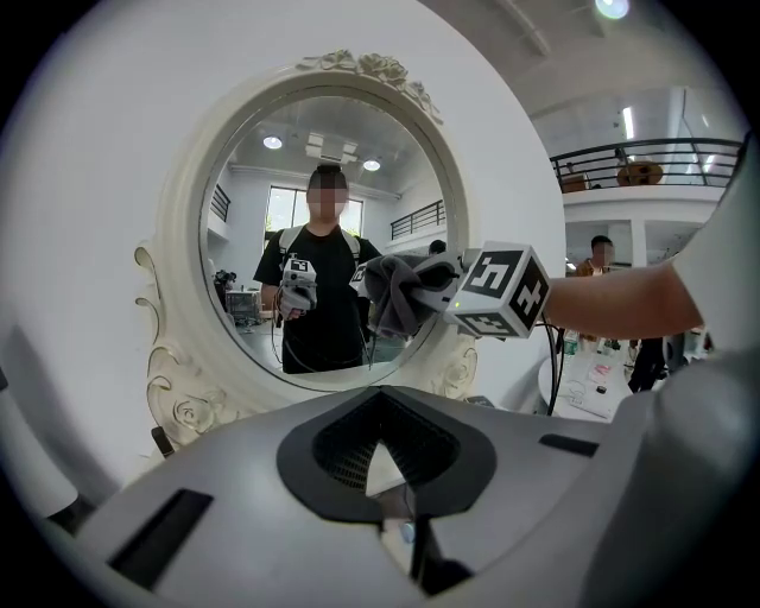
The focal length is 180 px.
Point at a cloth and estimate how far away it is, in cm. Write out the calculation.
Location: (388, 277)
Endpoints: (394, 256), (403, 336)
Span in the image = sqrt((403 - 394)**2 + (336 - 256)**2) = 81 px
True span ~ 12.9 cm
Depth = focal length * true span / span in the image = 180 * 12.9 / 81 = 28.7 cm
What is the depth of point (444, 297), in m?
0.231
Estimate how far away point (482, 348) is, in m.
0.446
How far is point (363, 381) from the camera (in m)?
0.320
